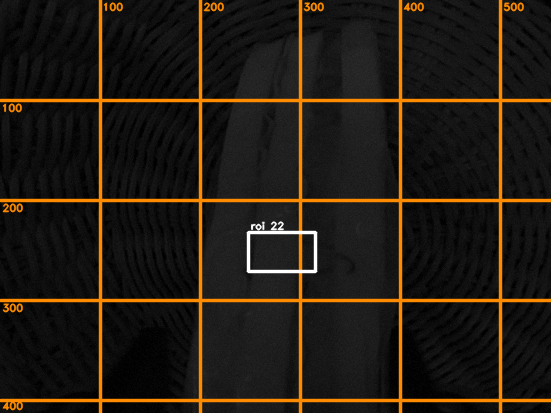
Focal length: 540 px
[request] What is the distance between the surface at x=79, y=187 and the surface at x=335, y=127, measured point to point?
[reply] 12.7 centimeters.
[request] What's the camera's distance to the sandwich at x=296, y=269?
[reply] 14.0 centimeters.
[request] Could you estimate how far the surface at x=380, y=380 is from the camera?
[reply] 13.3 centimeters.
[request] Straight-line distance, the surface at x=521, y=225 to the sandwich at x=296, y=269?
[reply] 11.0 centimeters.
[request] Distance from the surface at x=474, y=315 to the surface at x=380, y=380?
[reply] 10.1 centimeters.
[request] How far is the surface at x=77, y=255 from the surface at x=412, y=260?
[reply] 14.3 centimeters.
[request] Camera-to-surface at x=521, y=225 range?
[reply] 20.2 centimeters.
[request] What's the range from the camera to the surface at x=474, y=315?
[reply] 21.7 centimeters.
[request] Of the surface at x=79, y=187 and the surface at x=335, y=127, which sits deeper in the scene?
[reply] The surface at x=79, y=187.
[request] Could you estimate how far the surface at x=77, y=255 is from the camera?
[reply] 24.0 centimeters.
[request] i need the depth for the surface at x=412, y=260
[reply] 22.0 centimeters.
